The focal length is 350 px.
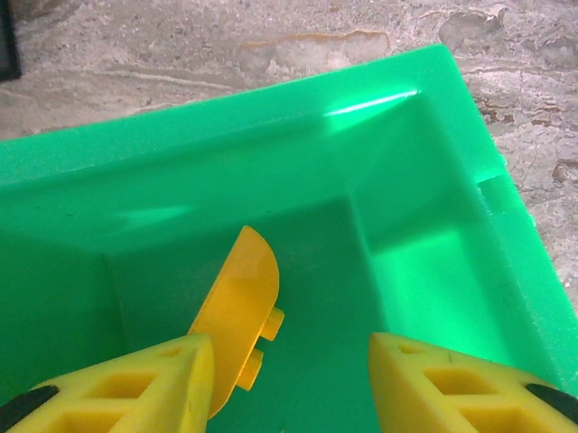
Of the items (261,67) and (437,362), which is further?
(261,67)

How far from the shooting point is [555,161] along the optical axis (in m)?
0.151

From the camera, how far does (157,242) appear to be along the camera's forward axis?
136 mm

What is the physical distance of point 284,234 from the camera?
0.143 meters

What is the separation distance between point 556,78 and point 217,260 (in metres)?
0.171

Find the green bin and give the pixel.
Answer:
[424, 117]

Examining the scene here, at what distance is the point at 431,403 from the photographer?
59 mm

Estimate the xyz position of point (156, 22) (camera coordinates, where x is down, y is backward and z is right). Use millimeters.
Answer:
(-92, -165, -63)

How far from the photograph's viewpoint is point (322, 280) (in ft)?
0.457

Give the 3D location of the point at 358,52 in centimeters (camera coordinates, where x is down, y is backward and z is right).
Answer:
(-7.6, -16.1, 3.2)

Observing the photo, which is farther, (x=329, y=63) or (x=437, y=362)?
(x=329, y=63)

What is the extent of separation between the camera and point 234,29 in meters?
0.164

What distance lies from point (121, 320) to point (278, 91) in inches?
4.23

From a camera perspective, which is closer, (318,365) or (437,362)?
(437,362)

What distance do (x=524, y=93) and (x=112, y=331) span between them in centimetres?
19.9

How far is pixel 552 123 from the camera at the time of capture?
15.4cm

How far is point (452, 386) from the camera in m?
0.072
